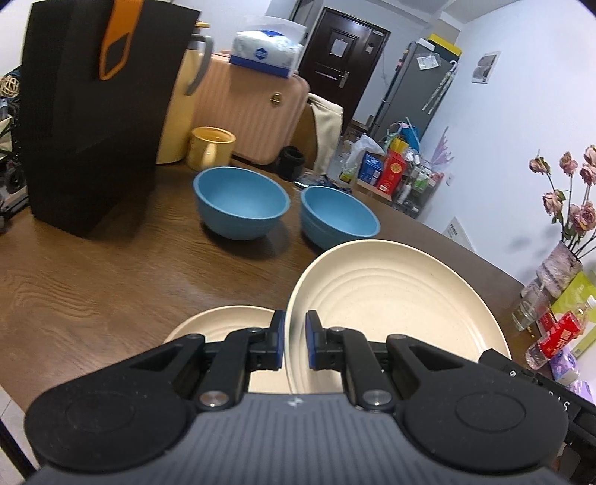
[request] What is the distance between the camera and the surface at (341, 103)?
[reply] Roughly 444.0 cm
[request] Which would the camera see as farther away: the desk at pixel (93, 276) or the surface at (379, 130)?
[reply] The surface at (379, 130)
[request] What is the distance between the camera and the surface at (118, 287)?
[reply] Roughly 29.2 cm
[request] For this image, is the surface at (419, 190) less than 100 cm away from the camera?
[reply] No
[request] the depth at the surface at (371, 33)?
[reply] Roughly 357.7 cm
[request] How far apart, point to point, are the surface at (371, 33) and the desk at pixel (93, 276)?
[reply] Roughly 518.3 cm
